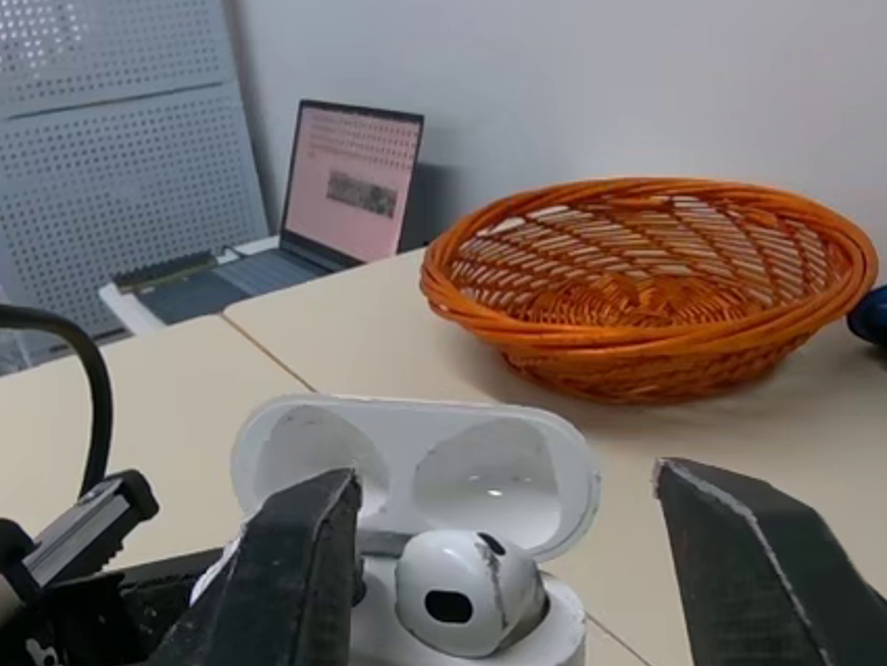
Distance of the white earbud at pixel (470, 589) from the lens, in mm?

99 millimetres

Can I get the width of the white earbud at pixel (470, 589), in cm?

1.9 centimetres

